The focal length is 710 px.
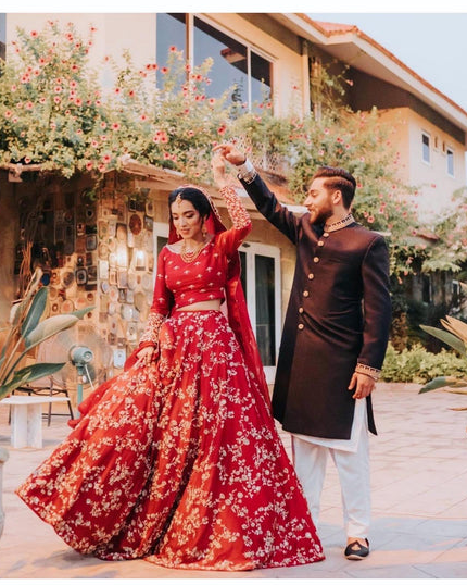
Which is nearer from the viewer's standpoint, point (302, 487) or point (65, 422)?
point (302, 487)

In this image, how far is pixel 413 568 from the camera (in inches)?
114

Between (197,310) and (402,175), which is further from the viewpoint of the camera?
(402,175)

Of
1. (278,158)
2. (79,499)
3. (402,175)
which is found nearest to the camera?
(79,499)

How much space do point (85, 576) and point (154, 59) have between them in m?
7.11

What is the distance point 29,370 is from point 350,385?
1.36 metres

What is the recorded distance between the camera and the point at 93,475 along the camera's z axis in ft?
9.59

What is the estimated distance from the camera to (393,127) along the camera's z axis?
41.3ft

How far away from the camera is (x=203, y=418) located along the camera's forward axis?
302cm

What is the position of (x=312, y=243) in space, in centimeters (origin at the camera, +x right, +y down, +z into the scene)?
(37, -23, 332)

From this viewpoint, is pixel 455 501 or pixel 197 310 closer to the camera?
pixel 197 310

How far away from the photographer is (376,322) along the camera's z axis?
3.09 metres

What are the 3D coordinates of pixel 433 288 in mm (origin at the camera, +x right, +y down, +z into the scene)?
(4203, -80, 14891)

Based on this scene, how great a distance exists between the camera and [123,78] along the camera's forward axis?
799 cm

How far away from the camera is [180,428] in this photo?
3.03m

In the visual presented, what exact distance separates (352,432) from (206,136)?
5.73m

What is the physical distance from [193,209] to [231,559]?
1514mm

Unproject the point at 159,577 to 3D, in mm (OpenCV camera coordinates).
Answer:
(-289, 1108, 2771)

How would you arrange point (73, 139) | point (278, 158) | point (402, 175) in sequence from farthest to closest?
point (402, 175)
point (278, 158)
point (73, 139)

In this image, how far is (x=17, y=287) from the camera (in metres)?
8.83

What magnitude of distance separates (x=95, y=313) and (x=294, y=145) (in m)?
4.22

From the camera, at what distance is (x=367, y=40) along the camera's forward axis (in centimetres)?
1220

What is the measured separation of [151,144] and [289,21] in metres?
4.61
